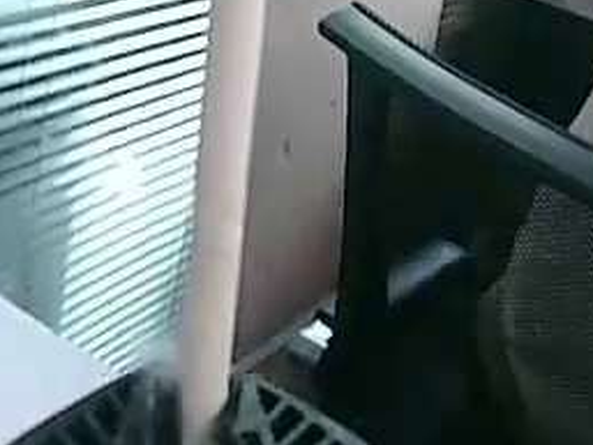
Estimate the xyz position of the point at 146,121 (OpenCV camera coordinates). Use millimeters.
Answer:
(-177, -120, 1219)

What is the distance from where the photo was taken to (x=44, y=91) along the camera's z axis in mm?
1067

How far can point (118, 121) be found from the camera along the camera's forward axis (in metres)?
1.179

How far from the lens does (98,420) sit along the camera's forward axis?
11.9 cm

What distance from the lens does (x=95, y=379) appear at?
0.563 m

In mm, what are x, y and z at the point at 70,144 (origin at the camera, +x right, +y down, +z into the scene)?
(-247, -86, 1125)

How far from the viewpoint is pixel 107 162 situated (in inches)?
46.67

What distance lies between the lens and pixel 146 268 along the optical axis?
1.323m

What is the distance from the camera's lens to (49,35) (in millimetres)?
1039

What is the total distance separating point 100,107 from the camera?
1.145 m
